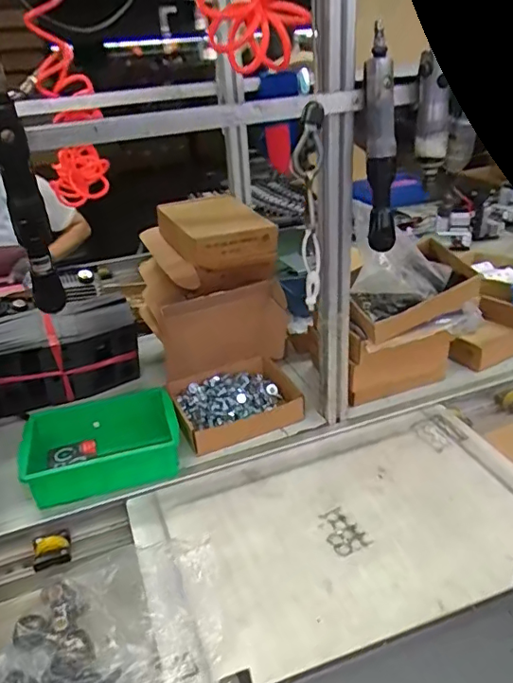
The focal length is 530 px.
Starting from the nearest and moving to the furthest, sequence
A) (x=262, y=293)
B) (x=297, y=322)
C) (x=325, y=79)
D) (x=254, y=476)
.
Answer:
(x=325, y=79) < (x=254, y=476) < (x=262, y=293) < (x=297, y=322)

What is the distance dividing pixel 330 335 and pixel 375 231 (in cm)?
19.8

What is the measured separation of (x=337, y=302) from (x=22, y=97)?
0.67m

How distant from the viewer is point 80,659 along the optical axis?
63.5 centimetres

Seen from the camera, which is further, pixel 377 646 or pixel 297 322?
pixel 297 322

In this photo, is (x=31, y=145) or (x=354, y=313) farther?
(x=354, y=313)

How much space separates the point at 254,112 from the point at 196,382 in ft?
1.74

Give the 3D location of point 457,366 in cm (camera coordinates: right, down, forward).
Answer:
(41.7, 5.2, 109.2)

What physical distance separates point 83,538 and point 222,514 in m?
0.23

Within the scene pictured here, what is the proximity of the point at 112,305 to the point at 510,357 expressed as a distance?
2.816ft

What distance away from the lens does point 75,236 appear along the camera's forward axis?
5.973 ft

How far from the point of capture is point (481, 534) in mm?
745

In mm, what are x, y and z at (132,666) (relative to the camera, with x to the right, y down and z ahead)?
(-138, 364, 590)

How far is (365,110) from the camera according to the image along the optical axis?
0.72m

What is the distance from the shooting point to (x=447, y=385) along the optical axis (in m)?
1.06

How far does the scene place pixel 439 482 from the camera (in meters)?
0.83

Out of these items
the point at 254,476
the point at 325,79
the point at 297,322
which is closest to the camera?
the point at 325,79

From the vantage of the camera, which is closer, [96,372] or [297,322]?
[96,372]

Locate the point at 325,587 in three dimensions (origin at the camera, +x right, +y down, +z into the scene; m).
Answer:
(0.088, 0.317, 0.678)

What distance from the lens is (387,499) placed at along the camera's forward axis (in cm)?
80.4

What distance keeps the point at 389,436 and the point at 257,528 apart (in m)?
0.30

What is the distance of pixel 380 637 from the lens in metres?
0.61

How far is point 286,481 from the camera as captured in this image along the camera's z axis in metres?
0.86
